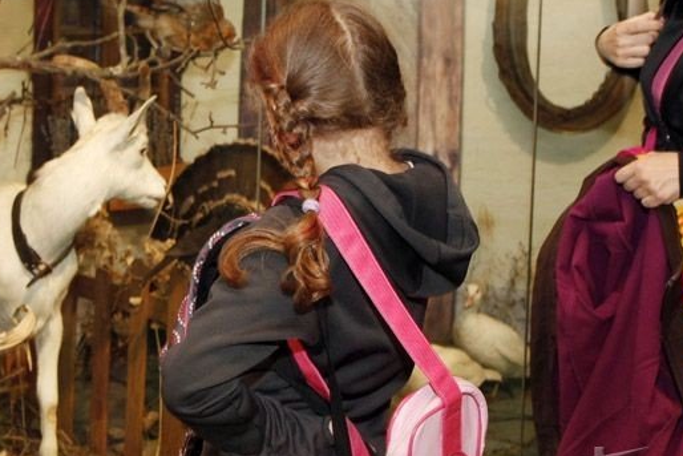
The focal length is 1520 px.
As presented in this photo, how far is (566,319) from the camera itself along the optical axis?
2494mm

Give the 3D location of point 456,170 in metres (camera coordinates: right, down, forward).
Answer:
(0.29, -0.14, 3.83)

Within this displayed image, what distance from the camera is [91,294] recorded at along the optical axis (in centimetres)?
291

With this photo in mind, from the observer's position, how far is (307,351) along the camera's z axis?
179 centimetres

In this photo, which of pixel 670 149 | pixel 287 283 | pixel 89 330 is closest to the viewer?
pixel 287 283

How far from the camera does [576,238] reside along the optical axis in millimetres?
2505

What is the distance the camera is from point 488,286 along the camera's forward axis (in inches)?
155

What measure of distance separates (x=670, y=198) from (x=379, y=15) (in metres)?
1.36

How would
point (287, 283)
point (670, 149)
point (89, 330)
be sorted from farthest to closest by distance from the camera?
point (89, 330), point (670, 149), point (287, 283)

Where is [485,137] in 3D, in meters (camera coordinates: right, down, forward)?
(0.36, -0.23, 3.87)

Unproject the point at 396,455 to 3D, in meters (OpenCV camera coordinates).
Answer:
(0.06, 0.25, 1.73)

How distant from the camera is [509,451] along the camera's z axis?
4.07m

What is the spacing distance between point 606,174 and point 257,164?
0.84m

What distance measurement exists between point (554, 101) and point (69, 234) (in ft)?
5.33

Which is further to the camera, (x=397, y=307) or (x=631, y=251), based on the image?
(x=631, y=251)

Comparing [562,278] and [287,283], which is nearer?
[287,283]

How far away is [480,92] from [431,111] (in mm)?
155

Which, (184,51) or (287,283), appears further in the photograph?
(184,51)

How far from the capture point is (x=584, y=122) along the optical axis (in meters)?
4.09

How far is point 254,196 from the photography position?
10.1 feet

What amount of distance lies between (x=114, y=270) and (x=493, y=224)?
1.31m

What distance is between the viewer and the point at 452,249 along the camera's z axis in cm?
181

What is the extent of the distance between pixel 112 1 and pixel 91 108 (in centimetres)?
20
